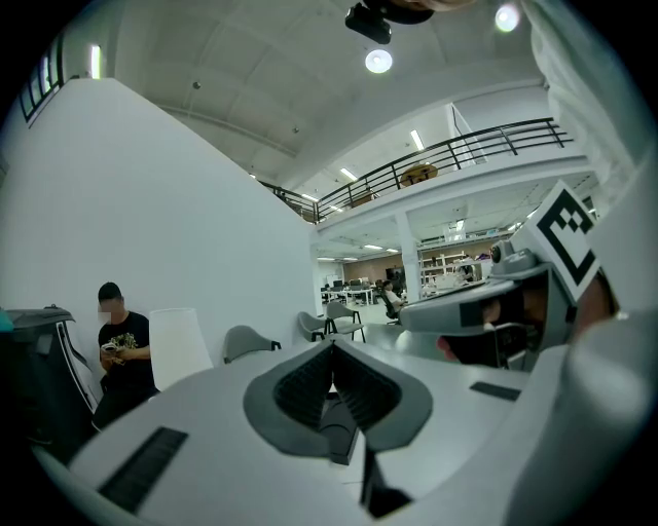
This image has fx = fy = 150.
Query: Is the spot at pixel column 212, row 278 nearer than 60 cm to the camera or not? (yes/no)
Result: No
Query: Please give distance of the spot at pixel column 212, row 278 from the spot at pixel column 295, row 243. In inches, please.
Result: 43.7 in
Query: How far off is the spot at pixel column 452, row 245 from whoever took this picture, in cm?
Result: 253.9 cm
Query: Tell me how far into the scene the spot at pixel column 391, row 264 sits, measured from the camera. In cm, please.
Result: 645.7 cm
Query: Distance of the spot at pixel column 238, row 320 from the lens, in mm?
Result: 1318 mm
